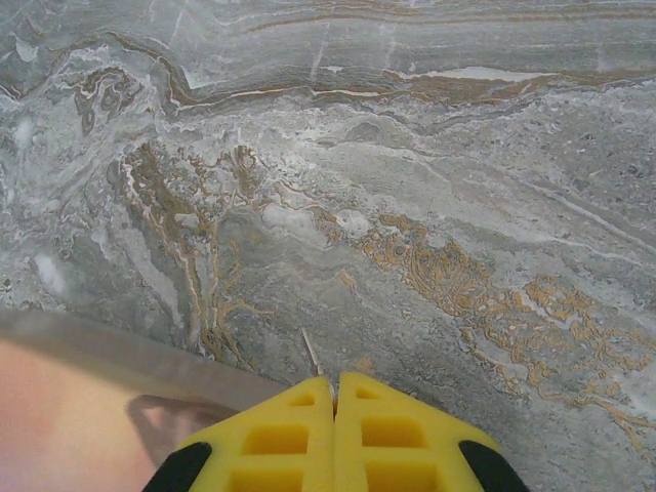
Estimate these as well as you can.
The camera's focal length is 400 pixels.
So which is further, the spot at (24, 78) or the spot at (324, 256)? Use a full sentence. Answer: Of the spot at (24, 78) and the spot at (324, 256), the one farther from the camera is the spot at (24, 78).
nearer the camera? the spot at (447, 70) or the spot at (624, 457)
Use a full sentence. Answer: Between the spot at (624, 457) and the spot at (447, 70), the nearer to the camera turns out to be the spot at (624, 457).
Please compute the straight-line distance between the spot at (447, 70) and the spot at (617, 213). Roughly is fine. Reply in plain English. Answer: Straight-line distance, the spot at (447, 70) to the spot at (617, 213): 101 millimetres.
Looking at this photo, what's the depth of the spot at (525, 123)? Roughly is fine. Use a full sentence. Answer: In camera coordinates, the spot at (525, 123) has a depth of 180 millimetres.
What is the distance between the camera and the spot at (440, 22)? Roughly is fine. Use a full sentence. Answer: The scene depth at the spot at (440, 22) is 204 millimetres.
I want to know how far the spot at (617, 213) is from the camera. Roughly is fine. Use a full sentence. Answer: Measured from the camera, the spot at (617, 213) is 162 millimetres away.
